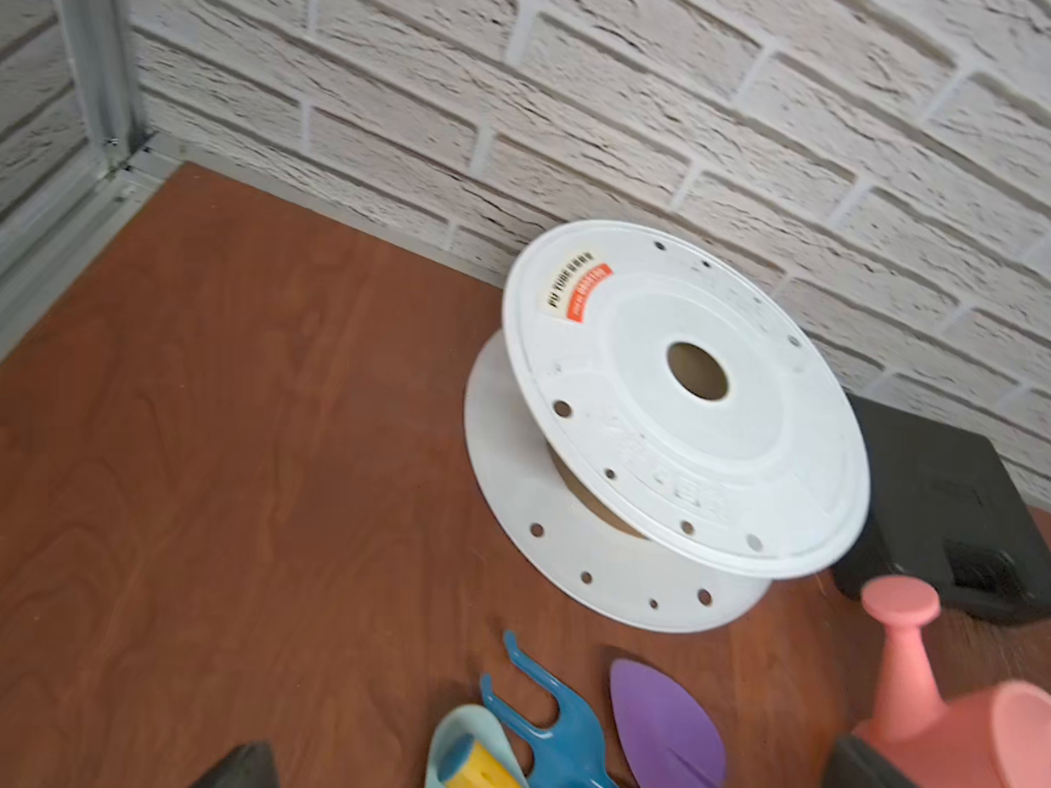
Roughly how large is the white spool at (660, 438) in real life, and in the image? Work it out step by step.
Physical size: about 31.6 cm
Opposite edges: (544, 234), (754, 602)
Apparent size = sqrt((754 - 544)^2 + (602 - 234)^2) = 424 px
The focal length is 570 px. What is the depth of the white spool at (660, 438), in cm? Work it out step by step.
Depth = focal length * physical size / apparent size = 570 * 31.6 / 424 = 42.5 cm
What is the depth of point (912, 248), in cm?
50.3
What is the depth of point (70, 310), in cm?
37.1
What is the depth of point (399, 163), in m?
0.49
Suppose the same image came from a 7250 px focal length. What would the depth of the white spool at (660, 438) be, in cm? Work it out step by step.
Depth = focal length * physical size / apparent size = 7250 * 31.6 / 424 = 540.3 cm
